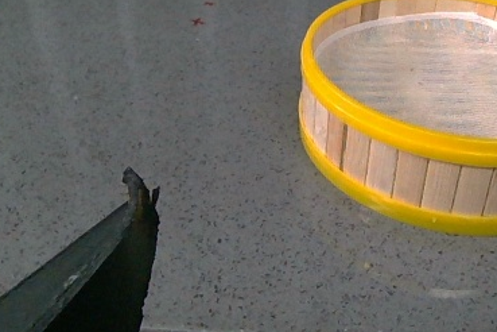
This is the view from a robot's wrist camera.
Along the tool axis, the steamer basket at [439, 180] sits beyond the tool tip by 15.9 centimeters.
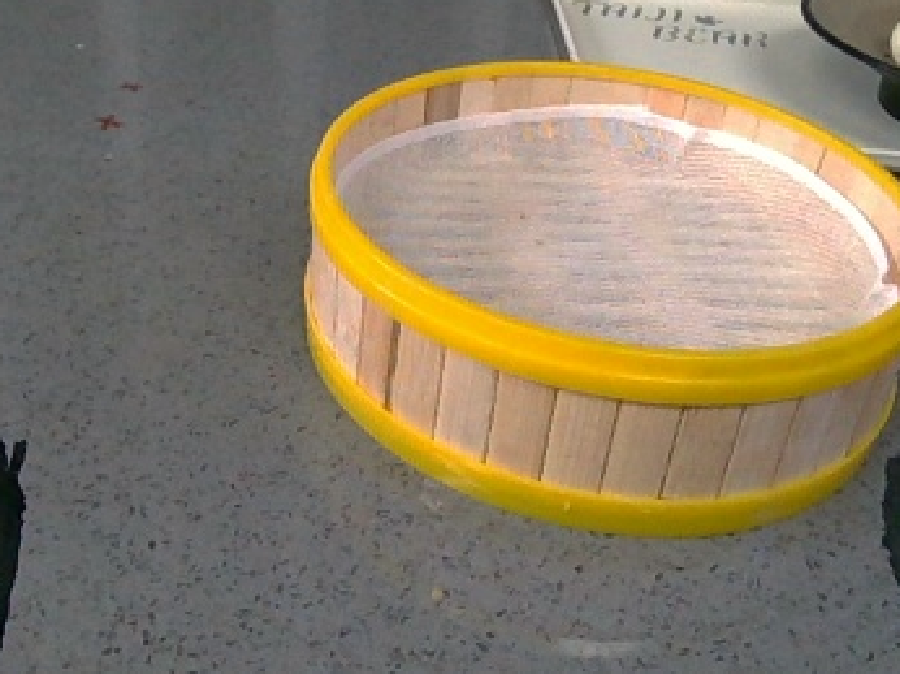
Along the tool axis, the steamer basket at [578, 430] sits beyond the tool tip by 15.7 centimeters.
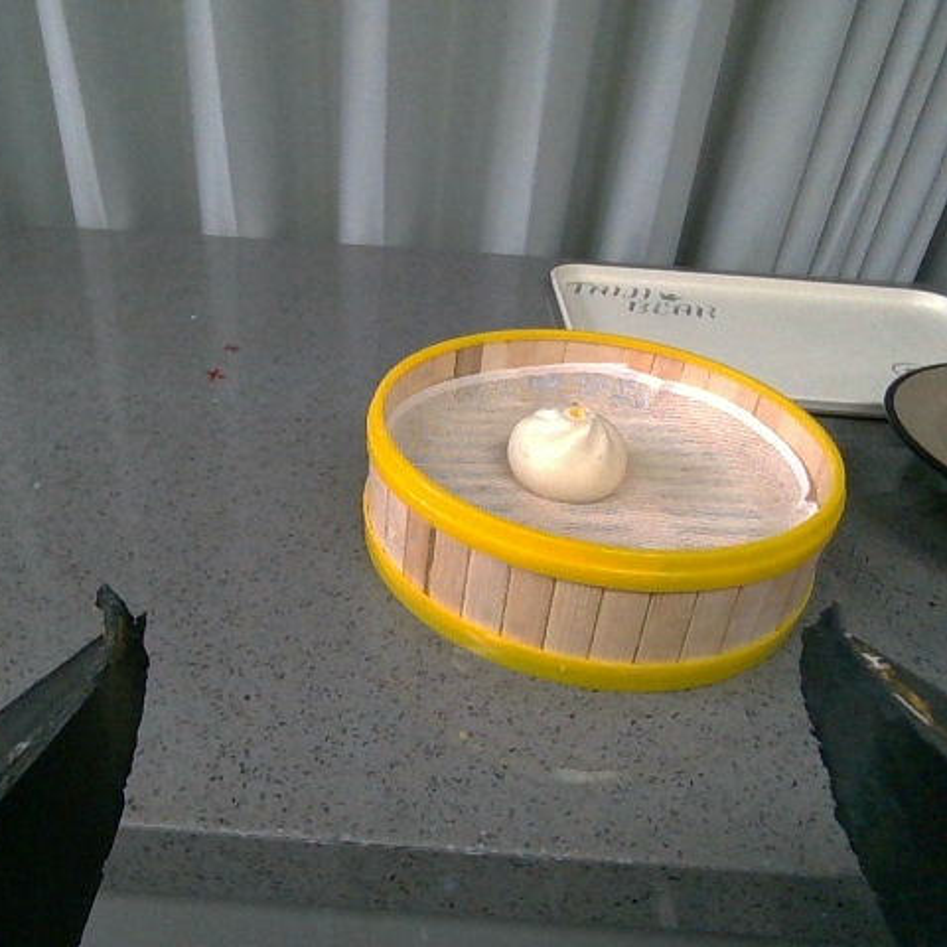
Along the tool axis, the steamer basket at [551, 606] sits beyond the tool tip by 15.8 centimeters.
